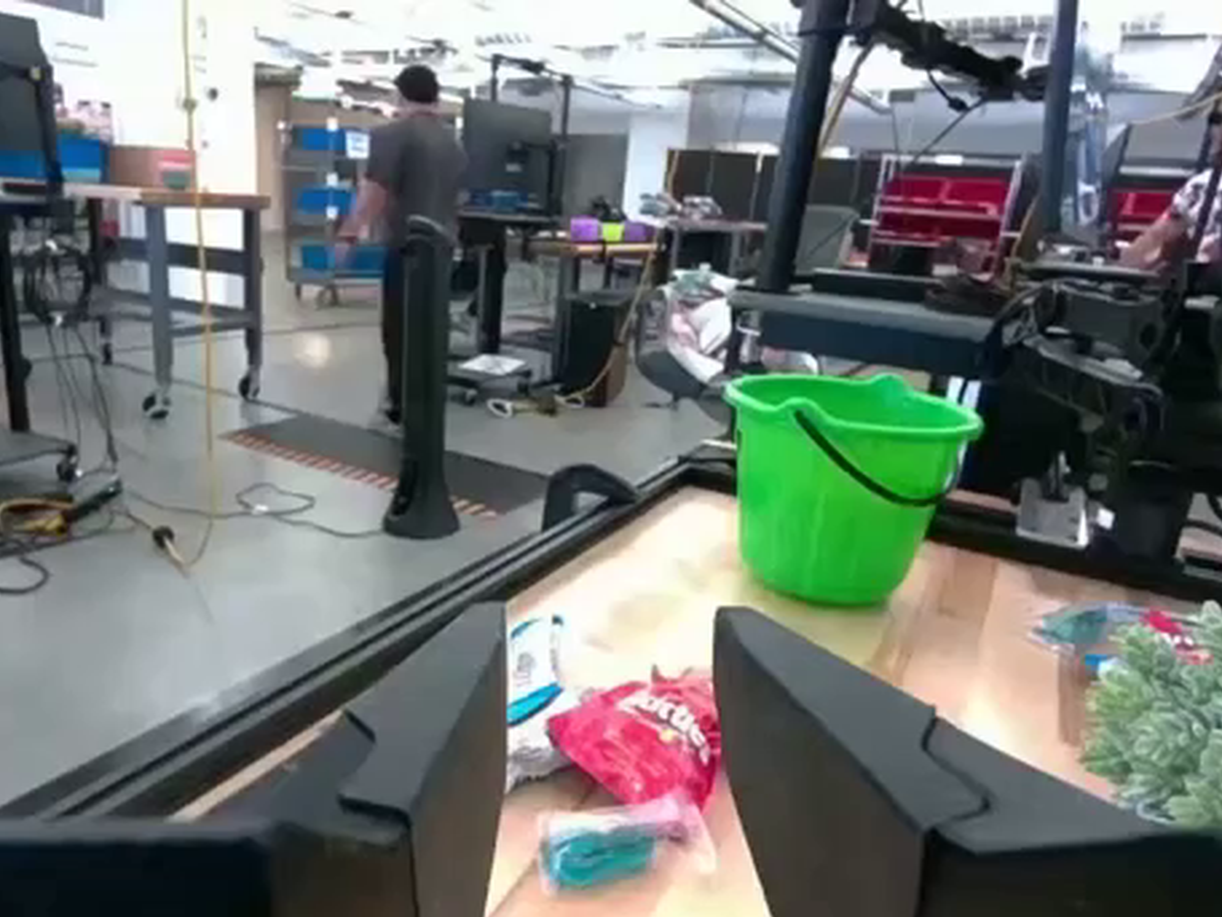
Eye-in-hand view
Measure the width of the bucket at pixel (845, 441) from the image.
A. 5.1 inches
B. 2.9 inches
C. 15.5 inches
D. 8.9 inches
A

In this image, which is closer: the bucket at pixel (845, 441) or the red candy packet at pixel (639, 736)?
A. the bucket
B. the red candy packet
B

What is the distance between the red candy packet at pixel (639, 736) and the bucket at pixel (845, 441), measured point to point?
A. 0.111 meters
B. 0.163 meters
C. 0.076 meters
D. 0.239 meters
D

